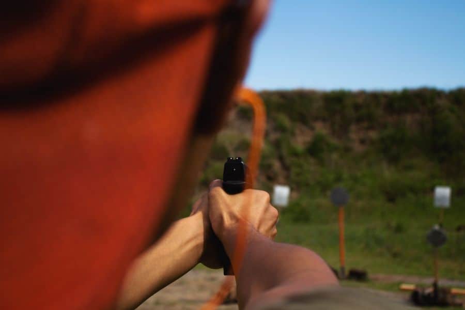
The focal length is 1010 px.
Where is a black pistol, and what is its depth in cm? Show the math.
Position in the image: (232, 188)
Opposite edges: (226, 275), (235, 157)
Size in pixels = √((235 - 226)² + (275 - 157)²) = 118 px
Physical size ≈ 14.0 cm
Depth = focal length · physical size / size in pixels = 1010 · 14.0 / 118 = 119.8 cm
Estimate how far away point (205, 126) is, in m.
1.06
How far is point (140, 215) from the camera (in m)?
1.05
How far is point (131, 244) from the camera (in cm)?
105.5
